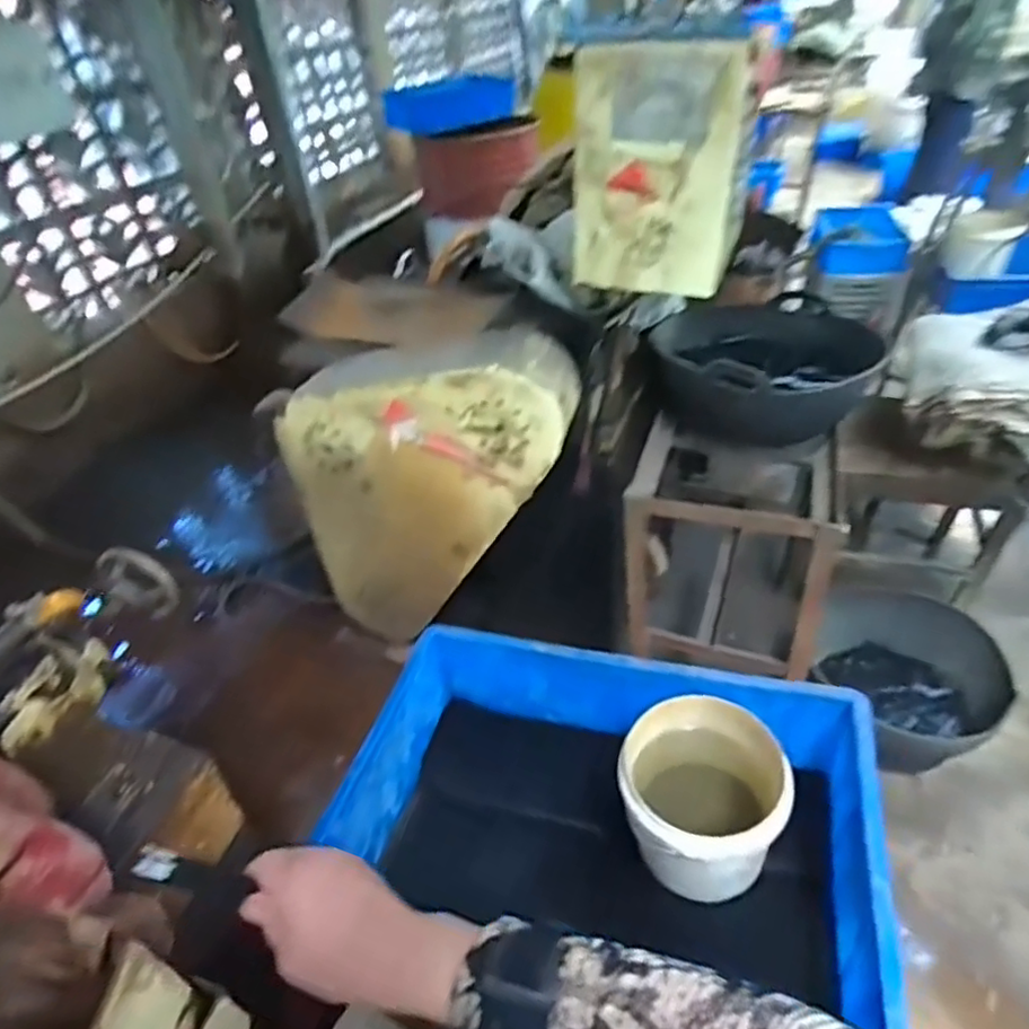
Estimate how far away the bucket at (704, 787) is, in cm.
70.4
